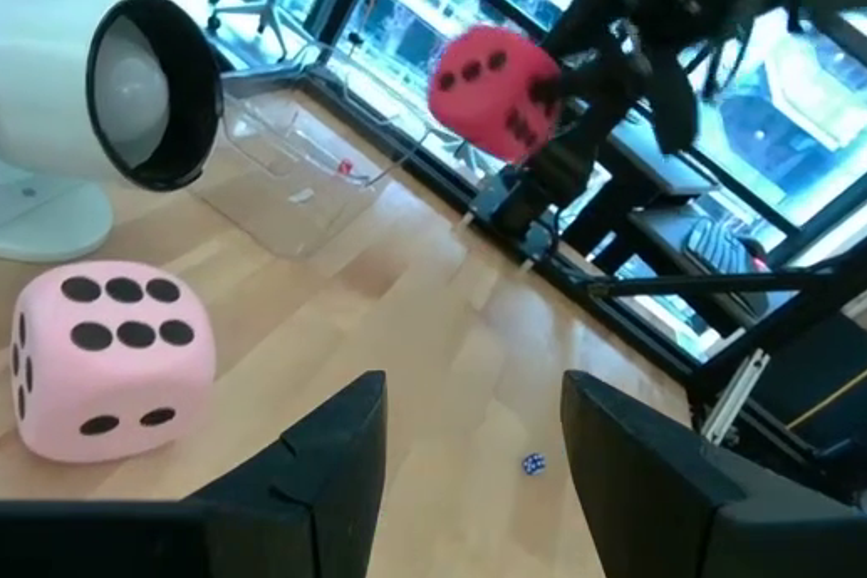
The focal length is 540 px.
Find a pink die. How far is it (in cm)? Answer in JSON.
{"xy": [103, 352], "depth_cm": 27.1}
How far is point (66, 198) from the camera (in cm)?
43.8
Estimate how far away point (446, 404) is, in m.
0.555
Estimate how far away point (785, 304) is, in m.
0.866
